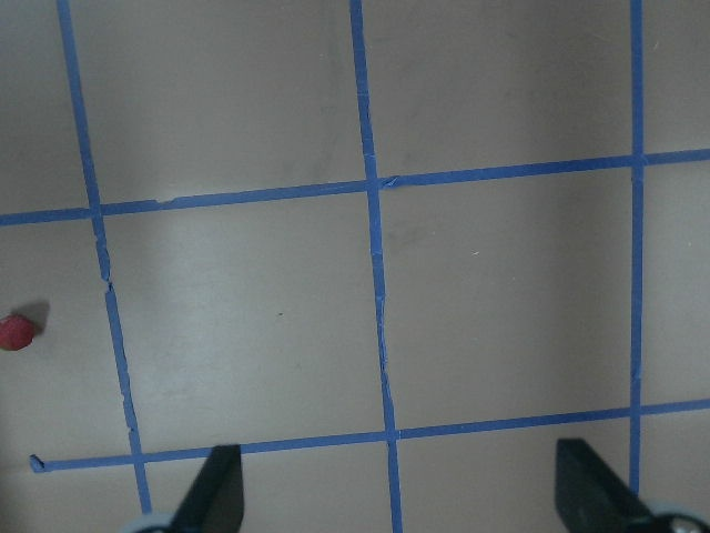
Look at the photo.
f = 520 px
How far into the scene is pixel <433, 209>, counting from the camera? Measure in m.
0.462 m
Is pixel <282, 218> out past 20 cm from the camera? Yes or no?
yes
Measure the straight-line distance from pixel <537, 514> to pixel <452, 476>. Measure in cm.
9.7 cm
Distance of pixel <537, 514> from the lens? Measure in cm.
51.4 cm
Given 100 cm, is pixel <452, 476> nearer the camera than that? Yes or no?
yes
